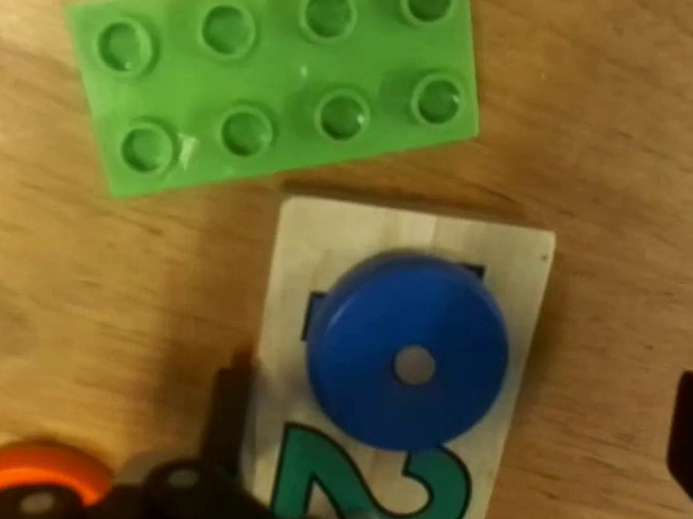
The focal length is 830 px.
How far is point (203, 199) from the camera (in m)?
0.161
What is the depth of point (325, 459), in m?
0.168
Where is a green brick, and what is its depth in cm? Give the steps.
Pixel: (292, 68)
Opposite edges: (89, 101), (472, 39)
Apparent size = √((472 - 89)² + (101 - 39)²) = 388 px
Physical size ≈ 6.3 cm
Depth = focal length · physical size / apparent size = 830 · 6.3 / 388 = 13.5 cm
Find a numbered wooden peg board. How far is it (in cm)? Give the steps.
Pixel: (317, 473)
Opposite edges: (369, 510), (420, 211)
Apparent size = √((420 - 369)² + (510 - 211)²) = 303 px
Physical size ≈ 6.3 cm
Depth = focal length · physical size / apparent size = 830 · 6.3 / 303 = 17.3 cm
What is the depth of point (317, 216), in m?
0.153
